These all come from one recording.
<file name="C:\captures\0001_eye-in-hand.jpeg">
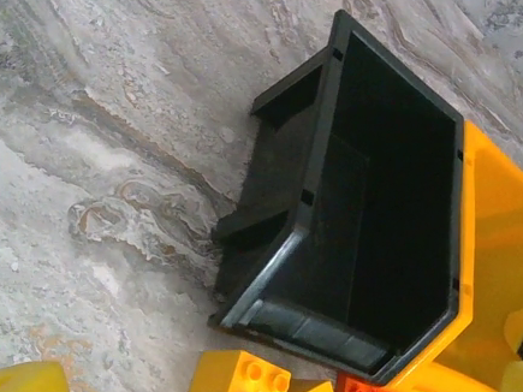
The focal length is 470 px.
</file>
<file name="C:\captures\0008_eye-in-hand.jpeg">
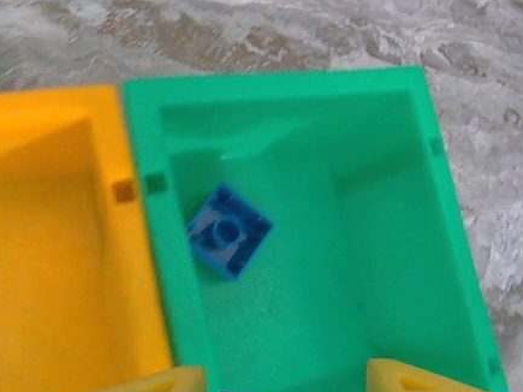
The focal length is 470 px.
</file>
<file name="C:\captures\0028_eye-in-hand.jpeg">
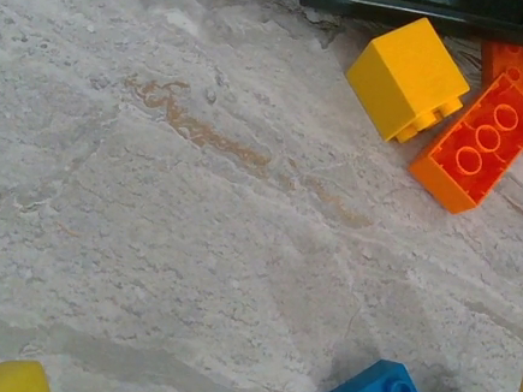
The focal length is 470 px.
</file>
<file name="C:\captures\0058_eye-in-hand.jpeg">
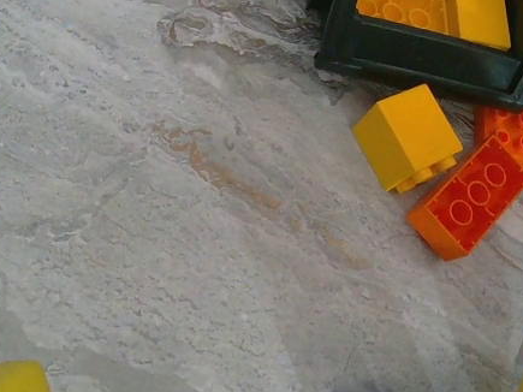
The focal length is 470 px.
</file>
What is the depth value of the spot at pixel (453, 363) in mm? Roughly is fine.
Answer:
about 227 millimetres
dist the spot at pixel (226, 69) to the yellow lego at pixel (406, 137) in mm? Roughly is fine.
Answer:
about 97 millimetres
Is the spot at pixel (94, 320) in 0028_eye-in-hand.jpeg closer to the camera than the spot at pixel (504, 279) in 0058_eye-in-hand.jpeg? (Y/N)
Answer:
Y
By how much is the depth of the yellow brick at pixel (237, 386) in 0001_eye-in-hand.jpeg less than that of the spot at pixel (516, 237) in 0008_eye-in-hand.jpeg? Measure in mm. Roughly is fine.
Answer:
85 millimetres
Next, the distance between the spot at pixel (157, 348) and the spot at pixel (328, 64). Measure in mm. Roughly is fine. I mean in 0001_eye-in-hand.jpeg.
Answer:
about 170 millimetres
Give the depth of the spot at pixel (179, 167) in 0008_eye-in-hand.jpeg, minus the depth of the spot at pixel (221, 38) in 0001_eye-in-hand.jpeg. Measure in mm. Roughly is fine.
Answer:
-92 millimetres
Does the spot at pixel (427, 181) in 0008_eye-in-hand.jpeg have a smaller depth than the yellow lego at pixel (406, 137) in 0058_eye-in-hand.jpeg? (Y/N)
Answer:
Y
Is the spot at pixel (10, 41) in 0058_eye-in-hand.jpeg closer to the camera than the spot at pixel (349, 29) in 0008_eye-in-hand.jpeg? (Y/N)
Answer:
Y
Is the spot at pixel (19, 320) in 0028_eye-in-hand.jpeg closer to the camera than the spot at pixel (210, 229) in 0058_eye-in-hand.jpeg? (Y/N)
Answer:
Y
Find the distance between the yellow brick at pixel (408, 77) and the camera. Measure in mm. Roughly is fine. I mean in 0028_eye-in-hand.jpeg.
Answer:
about 200 millimetres
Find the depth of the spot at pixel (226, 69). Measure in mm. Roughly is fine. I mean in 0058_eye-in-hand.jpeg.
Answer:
about 247 millimetres
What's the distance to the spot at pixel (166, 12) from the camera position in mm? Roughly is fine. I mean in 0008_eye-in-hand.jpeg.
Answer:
about 246 millimetres
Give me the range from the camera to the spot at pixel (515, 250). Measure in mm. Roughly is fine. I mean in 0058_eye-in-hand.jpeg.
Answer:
about 255 millimetres
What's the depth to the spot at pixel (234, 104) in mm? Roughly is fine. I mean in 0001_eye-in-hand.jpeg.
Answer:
about 305 millimetres
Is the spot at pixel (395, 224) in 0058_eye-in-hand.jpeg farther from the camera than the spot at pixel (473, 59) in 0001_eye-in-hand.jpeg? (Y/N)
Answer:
N
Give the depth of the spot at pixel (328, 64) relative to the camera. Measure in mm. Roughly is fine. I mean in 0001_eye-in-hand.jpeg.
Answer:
about 251 millimetres
